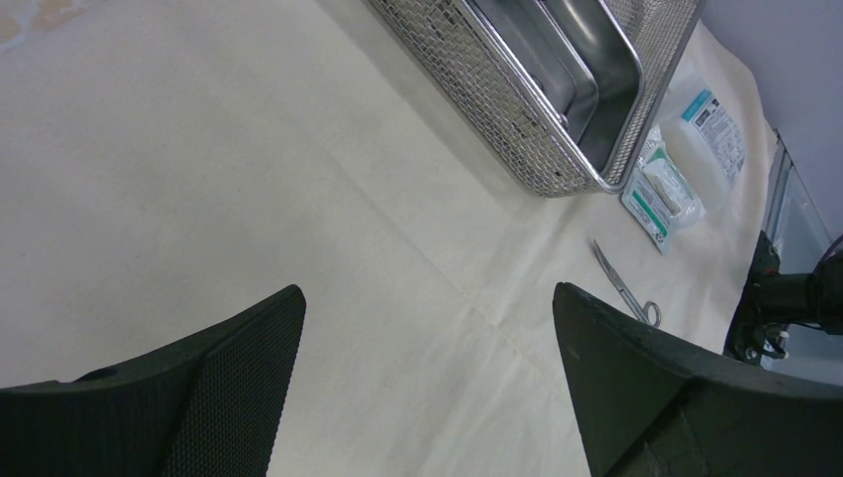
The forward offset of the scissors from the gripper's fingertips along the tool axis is 0.156 m.
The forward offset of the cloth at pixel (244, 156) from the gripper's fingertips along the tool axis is 0.105 m.
